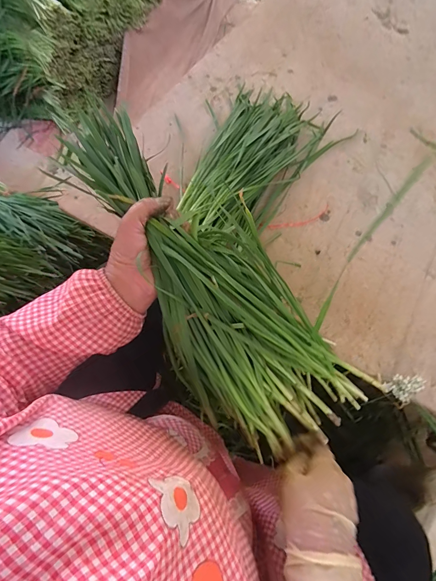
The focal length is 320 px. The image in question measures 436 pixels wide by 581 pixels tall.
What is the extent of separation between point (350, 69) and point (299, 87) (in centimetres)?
14.0

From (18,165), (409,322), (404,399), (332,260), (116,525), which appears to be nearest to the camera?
(116,525)

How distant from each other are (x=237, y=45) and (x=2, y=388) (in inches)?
32.93

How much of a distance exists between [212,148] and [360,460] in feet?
2.36

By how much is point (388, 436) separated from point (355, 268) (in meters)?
0.46

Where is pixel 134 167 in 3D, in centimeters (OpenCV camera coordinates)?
(-8.8, -12.8, 33.3)

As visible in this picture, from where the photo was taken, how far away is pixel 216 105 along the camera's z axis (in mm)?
671

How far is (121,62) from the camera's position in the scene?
3.756 feet

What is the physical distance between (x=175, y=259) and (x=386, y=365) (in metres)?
0.34

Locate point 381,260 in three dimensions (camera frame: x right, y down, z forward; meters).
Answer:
(0.268, -0.049, 0.521)

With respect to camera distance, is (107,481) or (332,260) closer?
(107,481)

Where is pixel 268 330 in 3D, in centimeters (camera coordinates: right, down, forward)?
(5.3, 4.2, 33.5)

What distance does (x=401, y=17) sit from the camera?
810 mm

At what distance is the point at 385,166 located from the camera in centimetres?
61.2

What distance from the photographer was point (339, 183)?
589 millimetres

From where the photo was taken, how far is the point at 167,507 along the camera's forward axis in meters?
0.20

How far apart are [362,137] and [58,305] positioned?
643 mm

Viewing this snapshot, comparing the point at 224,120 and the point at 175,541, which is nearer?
the point at 175,541

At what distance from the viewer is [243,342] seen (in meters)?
0.33

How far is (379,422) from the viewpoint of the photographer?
0.72 m

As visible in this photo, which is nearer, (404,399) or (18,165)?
(404,399)

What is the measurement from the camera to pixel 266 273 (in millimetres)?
370

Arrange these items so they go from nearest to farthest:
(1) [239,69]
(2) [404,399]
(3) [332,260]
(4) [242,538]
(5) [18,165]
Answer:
(4) [242,538], (2) [404,399], (3) [332,260], (1) [239,69], (5) [18,165]
